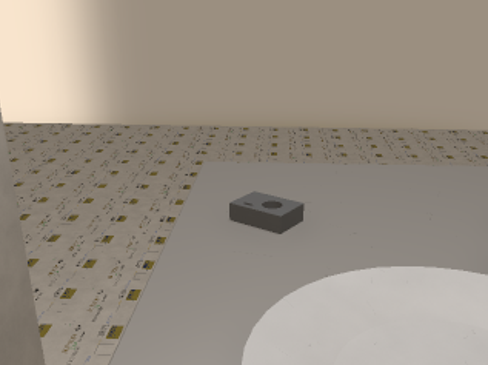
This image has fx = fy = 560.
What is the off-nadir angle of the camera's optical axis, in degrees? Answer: 71 deg
